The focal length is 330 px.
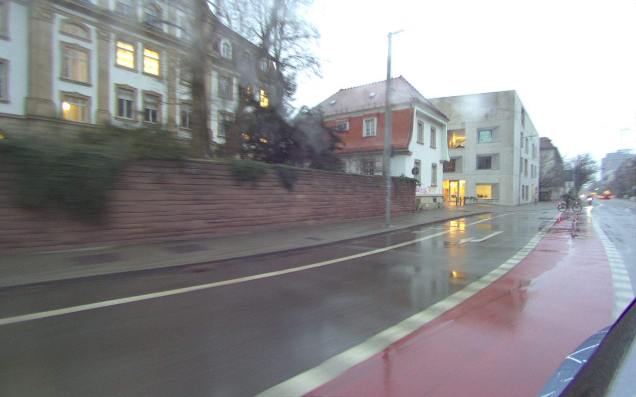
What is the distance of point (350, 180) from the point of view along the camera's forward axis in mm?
16630

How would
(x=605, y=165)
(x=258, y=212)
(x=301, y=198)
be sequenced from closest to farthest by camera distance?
(x=258, y=212) < (x=301, y=198) < (x=605, y=165)

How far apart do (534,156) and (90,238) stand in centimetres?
6187

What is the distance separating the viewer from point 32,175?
7.63 metres

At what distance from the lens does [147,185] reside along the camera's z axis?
9.20m

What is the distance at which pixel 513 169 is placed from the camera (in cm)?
3966

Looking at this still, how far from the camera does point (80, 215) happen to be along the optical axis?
8.01 m

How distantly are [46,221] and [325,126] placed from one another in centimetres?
1339

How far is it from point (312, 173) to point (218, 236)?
5227 mm

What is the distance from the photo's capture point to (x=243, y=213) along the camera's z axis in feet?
37.6

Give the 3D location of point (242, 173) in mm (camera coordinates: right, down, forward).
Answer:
(-2471, -695, 11359)

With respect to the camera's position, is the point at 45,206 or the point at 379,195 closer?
the point at 45,206

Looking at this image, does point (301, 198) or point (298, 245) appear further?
point (301, 198)

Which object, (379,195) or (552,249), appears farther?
(379,195)

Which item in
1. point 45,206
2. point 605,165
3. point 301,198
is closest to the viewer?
point 45,206

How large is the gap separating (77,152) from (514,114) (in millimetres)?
44255

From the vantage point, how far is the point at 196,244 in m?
9.05

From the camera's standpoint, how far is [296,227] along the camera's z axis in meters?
13.1

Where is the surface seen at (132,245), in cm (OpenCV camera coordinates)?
(-484, 131, 878)

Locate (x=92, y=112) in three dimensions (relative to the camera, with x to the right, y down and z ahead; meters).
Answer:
(-17.89, -6.42, 26.62)

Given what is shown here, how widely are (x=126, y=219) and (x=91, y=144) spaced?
2.03 metres

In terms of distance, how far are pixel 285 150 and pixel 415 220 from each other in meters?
7.86

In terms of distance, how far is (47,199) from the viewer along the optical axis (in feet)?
25.4
